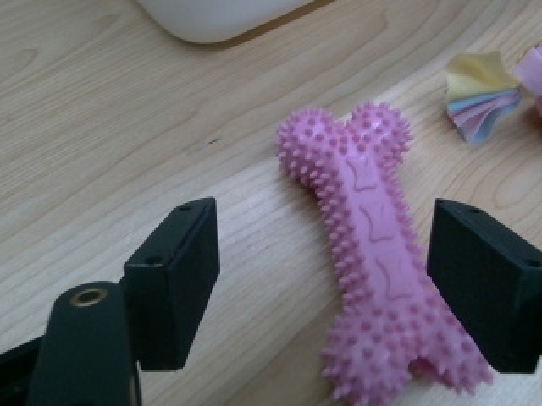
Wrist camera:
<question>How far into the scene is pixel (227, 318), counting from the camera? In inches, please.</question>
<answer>5.7 in from the camera.</answer>
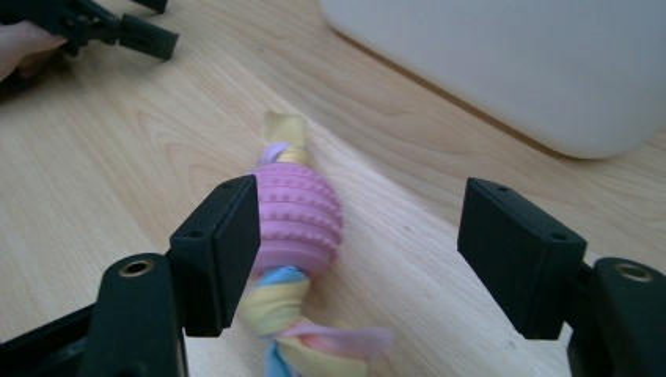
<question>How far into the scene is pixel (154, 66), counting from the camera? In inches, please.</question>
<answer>11.2 in from the camera.</answer>
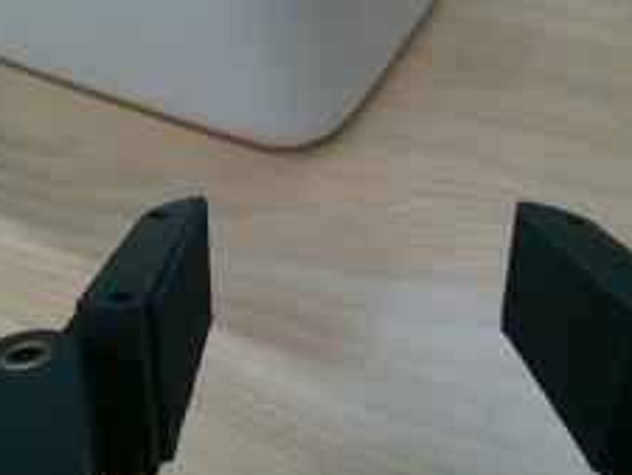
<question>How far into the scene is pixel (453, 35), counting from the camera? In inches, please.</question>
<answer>11.3 in from the camera.</answer>
